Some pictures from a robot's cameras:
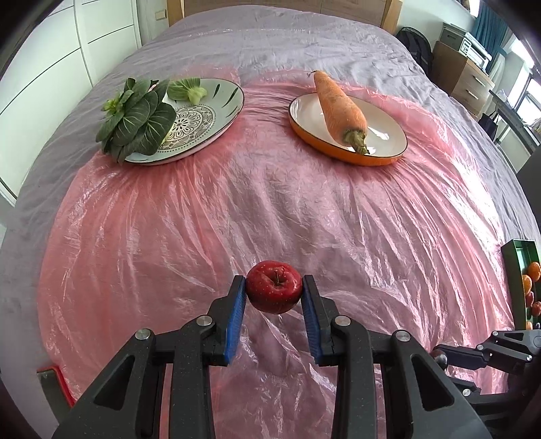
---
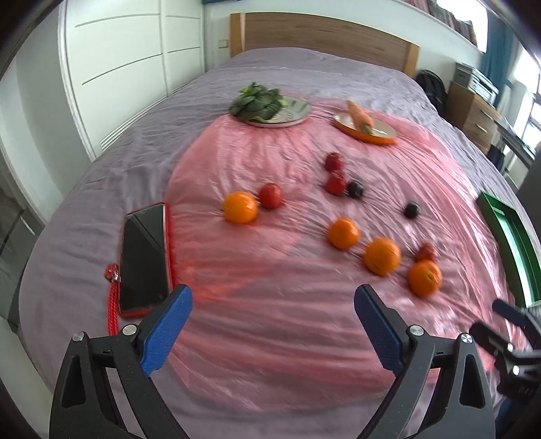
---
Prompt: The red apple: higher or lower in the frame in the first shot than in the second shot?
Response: Lower.

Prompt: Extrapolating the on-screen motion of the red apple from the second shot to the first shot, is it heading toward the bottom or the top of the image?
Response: The bottom.

